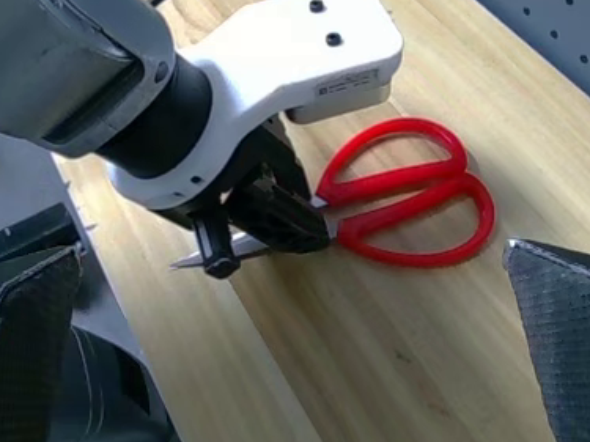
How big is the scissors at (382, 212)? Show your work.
Real size ≈ 8.7 cm
Opposite edges: (332, 240), (466, 167)
Apparent size = √((466 − 332)² + (240 − 167)²) = 153 px
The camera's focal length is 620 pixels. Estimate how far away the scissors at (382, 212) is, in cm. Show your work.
Distance from the camera = focal length × real size / apparent size = 620 × 8.7 / 153 = 35.3 cm
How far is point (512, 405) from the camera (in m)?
0.28
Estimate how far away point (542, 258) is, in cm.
9.3
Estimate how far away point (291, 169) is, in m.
0.29
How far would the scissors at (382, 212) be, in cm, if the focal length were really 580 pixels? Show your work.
Distance from the camera = focal length × real size / apparent size = 580 × 8.7 / 153 = 33.0 cm
